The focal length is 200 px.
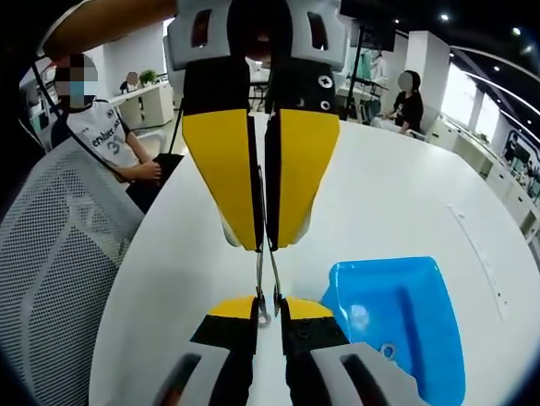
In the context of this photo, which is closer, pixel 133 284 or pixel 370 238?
pixel 133 284

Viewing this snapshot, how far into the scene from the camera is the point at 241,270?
190 mm

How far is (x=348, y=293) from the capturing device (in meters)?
0.16

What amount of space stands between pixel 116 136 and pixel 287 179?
0.89 meters

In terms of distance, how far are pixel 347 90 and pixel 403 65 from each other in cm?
283.1

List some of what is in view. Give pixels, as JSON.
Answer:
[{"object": "mesh chair", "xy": [58, 252]}, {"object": "thin metal tweezers", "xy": [274, 273]}]

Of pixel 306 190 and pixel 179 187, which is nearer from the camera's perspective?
pixel 306 190

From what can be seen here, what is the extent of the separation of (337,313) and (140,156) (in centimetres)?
89.1

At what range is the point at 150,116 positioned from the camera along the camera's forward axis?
2.68m

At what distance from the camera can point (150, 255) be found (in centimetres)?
19.1

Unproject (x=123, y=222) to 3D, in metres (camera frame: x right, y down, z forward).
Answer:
(-0.199, 0.025, 0.208)

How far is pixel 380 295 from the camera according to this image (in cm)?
16.3

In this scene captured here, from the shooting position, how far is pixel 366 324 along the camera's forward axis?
0.14 meters

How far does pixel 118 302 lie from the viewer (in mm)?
139

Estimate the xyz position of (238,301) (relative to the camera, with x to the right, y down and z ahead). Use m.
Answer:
(-0.017, 0.053, 0.094)

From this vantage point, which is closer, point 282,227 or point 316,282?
point 282,227

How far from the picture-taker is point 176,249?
7.98 inches

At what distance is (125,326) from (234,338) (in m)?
0.16
